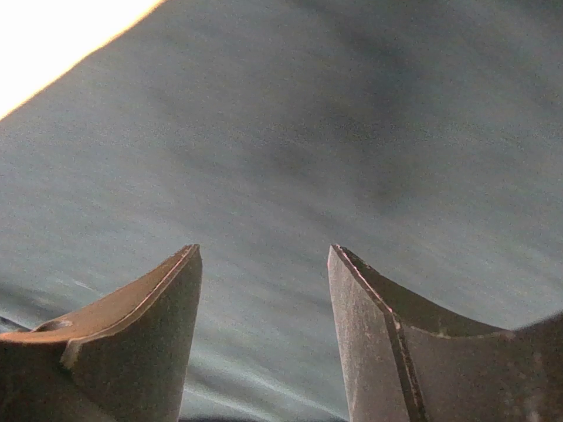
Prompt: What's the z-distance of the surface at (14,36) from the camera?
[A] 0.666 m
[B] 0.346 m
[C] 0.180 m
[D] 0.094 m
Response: [C]

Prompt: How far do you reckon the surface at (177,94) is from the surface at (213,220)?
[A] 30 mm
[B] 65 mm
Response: [B]

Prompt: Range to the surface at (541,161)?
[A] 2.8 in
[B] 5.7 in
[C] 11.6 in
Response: [B]

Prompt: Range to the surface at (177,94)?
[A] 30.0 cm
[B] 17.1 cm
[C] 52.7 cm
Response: [B]

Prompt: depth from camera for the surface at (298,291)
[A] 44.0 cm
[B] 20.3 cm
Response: [B]

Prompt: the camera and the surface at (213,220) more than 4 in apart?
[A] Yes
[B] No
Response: [A]

